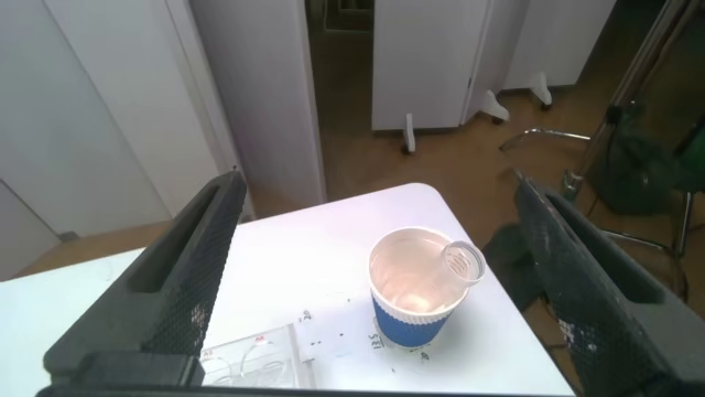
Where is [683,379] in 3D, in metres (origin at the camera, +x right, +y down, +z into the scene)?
(0.058, 0.031, 0.062)

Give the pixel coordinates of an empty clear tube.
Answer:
[463, 263]

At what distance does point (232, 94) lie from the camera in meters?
1.083

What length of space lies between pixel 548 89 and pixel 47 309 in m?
2.116

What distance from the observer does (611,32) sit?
2.253 m

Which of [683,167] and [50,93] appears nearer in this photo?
[50,93]

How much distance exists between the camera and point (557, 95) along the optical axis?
1815mm

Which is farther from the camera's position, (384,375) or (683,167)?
(683,167)

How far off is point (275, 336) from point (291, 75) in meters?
0.845

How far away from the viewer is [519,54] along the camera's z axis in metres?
1.668

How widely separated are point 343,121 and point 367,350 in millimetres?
1487

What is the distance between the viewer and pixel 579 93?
6.001 ft

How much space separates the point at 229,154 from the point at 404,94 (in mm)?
809

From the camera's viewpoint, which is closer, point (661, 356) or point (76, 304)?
point (661, 356)

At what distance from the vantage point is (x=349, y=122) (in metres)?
1.700

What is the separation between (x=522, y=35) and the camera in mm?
1606

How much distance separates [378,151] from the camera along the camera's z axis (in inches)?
61.82

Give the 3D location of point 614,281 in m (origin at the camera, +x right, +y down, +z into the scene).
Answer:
(0.063, 0.019, 0.085)
